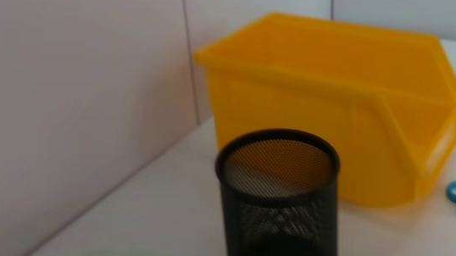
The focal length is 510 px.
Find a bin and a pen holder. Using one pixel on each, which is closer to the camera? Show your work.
Bin: pixel (338, 119), depth ~ 42.0 cm
Pen holder: pixel (278, 220), depth ~ 31.9 cm
Depths: 31.9 < 42.0
Closer to the camera: pen holder
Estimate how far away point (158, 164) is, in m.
0.54
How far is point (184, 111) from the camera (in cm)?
57.7
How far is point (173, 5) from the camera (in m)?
0.53
